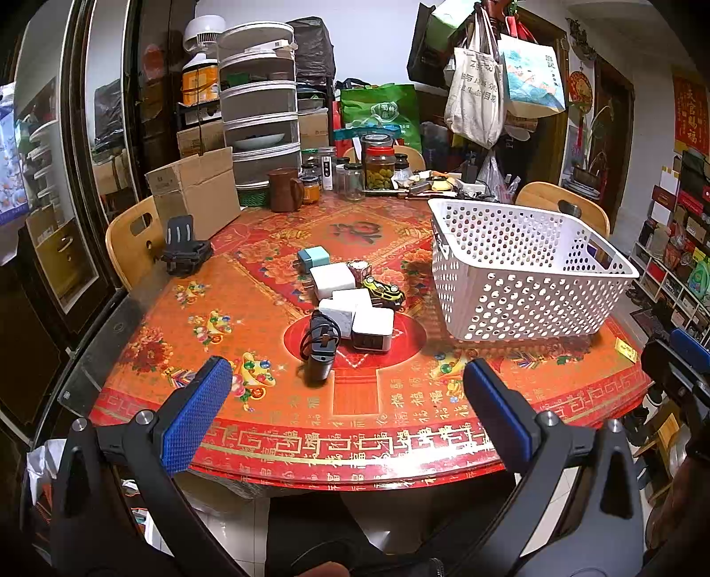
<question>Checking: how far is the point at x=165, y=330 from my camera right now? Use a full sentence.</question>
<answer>The point at x=165, y=330 is at a depth of 36.0 centimetres.</answer>
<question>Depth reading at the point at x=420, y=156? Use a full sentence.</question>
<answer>The camera is separated from the point at x=420, y=156 by 119.8 centimetres.</answer>
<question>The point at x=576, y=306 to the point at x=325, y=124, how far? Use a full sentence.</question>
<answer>A straight line from the point at x=576, y=306 to the point at x=325, y=124 would be 120.7 centimetres long.</answer>
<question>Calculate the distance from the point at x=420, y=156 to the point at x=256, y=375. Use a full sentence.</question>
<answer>The estimated distance from the point at x=256, y=375 to the point at x=420, y=156 is 124.4 centimetres.</answer>
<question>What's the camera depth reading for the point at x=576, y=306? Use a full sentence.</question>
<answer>The picture puts the point at x=576, y=306 at a depth of 25.0 centimetres.</answer>
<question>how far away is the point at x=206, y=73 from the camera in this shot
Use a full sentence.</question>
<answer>From the viewpoint of this photo, the point at x=206, y=73 is 96.3 centimetres away.</answer>
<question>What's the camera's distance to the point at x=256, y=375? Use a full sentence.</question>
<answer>The z-distance from the camera to the point at x=256, y=375 is 29.9 centimetres.</answer>
